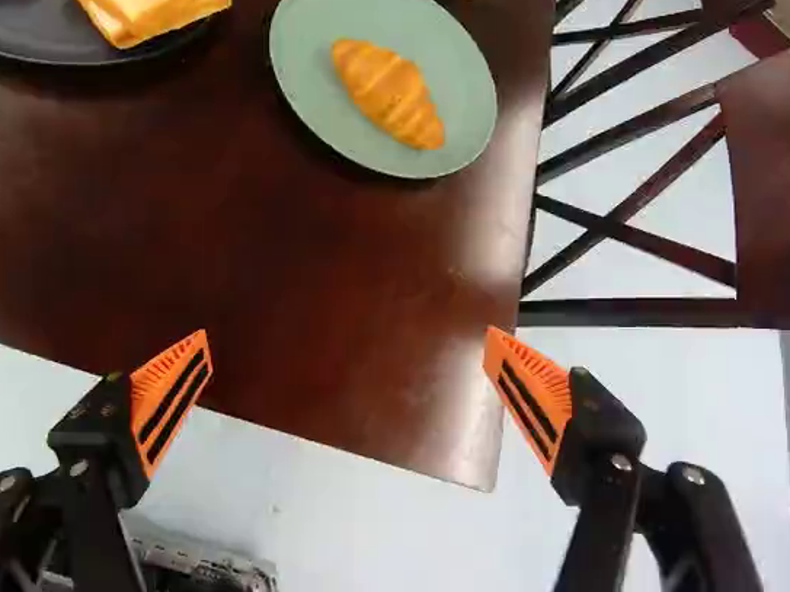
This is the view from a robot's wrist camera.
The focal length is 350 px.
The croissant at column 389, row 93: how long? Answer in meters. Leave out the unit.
0.122

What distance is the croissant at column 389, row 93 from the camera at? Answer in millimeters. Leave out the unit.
325

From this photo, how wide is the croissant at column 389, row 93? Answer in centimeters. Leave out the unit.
6.5

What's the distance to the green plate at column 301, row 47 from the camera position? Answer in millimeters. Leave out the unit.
341

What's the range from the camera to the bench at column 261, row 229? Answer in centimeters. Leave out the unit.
28.9

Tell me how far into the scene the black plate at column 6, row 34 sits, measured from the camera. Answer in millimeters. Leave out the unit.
262

